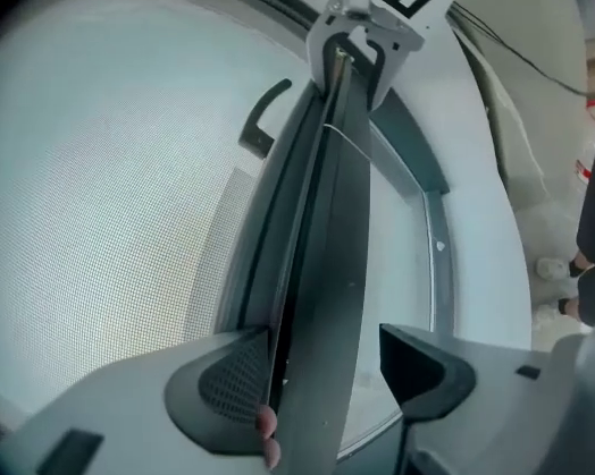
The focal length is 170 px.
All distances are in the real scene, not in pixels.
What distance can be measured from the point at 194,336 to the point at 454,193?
1041mm

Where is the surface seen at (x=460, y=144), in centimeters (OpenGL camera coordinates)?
(59.8, 37.2, -43.6)

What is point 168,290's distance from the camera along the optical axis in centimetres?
13.3

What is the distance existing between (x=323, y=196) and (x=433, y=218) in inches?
31.14

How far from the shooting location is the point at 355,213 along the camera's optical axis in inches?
5.40

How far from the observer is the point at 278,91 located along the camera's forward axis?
187 mm

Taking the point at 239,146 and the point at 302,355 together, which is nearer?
the point at 302,355

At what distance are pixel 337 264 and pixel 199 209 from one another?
0.142 metres

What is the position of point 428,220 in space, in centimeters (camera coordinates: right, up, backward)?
(59.9, 8.8, -65.3)

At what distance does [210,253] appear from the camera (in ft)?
0.528

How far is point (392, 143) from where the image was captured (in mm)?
523

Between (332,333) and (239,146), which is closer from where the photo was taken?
(332,333)

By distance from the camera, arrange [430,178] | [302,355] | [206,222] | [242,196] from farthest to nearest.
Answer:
[430,178] > [242,196] > [206,222] > [302,355]

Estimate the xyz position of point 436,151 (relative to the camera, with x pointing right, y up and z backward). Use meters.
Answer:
(0.521, 0.348, -0.498)

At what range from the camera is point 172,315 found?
0.423 feet

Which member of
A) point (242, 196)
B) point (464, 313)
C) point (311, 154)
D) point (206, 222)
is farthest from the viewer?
point (464, 313)

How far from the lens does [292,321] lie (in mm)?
95

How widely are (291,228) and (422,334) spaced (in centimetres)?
9.4

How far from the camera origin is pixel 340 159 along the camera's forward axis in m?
0.138

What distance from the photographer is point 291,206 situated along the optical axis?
0.381 feet

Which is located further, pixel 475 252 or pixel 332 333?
pixel 475 252

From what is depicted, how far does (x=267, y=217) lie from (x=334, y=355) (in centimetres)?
10.7

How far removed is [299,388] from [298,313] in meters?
0.053
